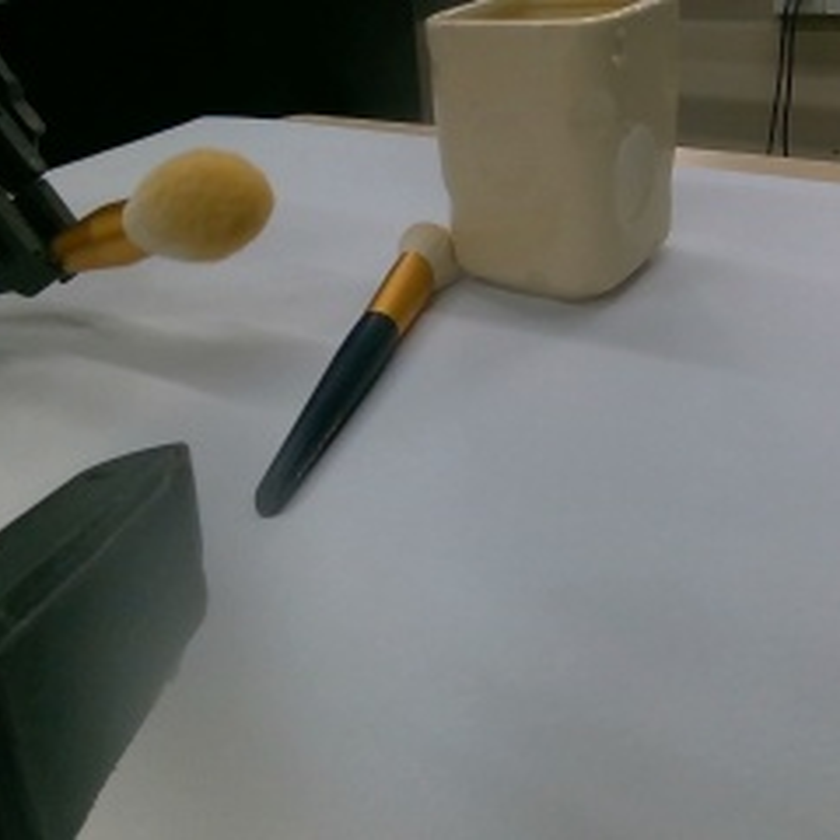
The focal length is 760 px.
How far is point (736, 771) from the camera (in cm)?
15.2
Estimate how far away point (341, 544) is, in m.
0.216
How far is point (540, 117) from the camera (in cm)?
27.5
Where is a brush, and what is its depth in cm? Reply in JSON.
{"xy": [425, 271], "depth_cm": 32.5}
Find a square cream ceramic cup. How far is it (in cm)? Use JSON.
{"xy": [554, 71], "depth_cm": 26.4}
